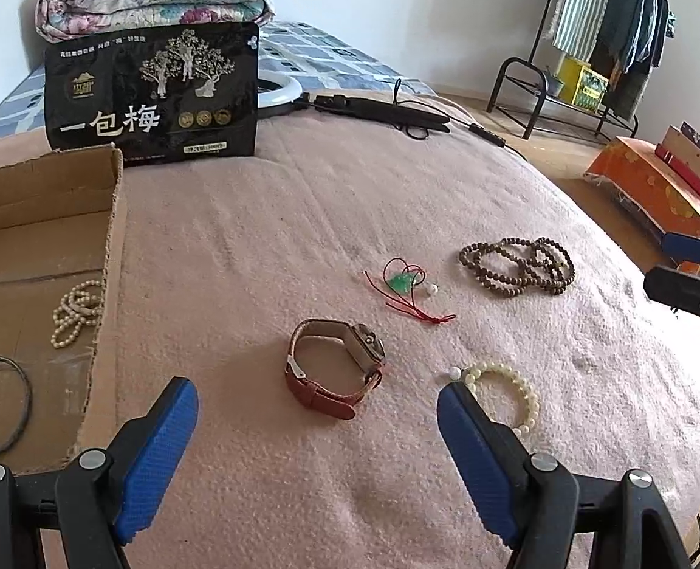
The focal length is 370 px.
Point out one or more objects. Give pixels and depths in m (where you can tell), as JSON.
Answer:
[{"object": "pink blanket", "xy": [313, 219], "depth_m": 0.330}, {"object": "black snack bag", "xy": [154, 93], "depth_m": 0.311}, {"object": "brown-strapped watch", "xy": [335, 366], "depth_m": 0.232}, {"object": "bunched pearl strand", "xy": [76, 310]}, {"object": "shallow cardboard box", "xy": [102, 290]}]

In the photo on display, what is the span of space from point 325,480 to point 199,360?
0.104 m

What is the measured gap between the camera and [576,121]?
7.620 ft

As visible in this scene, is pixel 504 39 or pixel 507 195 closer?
pixel 507 195

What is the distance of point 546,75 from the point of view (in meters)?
1.640

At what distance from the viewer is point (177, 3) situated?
76.5cm

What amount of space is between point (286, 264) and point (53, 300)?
0.597 ft

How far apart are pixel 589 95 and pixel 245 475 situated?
253.6cm

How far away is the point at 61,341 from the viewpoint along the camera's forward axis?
18.8 centimetres

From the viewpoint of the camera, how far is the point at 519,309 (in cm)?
30.6

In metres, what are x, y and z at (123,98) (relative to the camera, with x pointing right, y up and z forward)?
(-0.226, 0.192, 0.298)

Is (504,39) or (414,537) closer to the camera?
(414,537)

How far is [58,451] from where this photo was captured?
144 millimetres

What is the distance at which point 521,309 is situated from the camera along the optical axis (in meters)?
0.306

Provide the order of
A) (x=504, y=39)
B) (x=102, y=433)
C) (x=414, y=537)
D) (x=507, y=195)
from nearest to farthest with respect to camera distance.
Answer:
(x=102, y=433) < (x=414, y=537) < (x=507, y=195) < (x=504, y=39)

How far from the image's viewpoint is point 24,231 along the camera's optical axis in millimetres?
240

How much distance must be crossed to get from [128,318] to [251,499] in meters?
0.143

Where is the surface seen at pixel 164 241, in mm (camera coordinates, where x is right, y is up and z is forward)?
(-149, 36, 276)
